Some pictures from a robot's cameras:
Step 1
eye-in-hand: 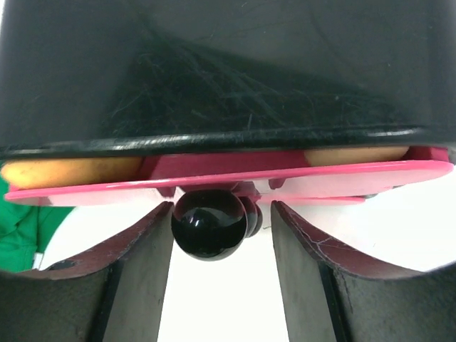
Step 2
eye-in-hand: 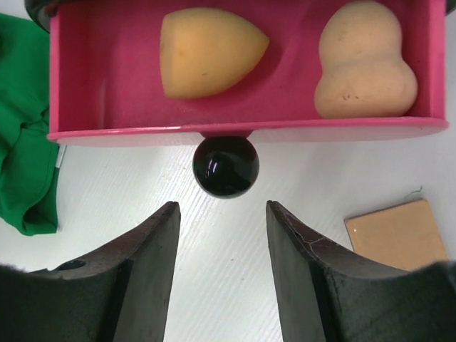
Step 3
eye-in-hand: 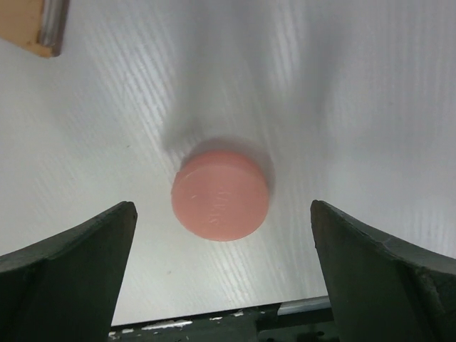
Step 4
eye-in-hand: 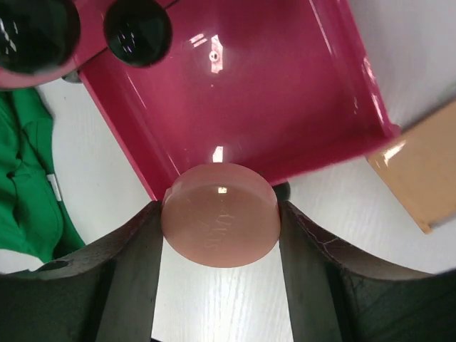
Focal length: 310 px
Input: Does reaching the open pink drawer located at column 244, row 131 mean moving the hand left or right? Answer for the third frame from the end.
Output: Right
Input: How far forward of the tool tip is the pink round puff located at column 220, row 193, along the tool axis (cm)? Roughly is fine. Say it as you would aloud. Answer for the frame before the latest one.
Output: Two centimetres
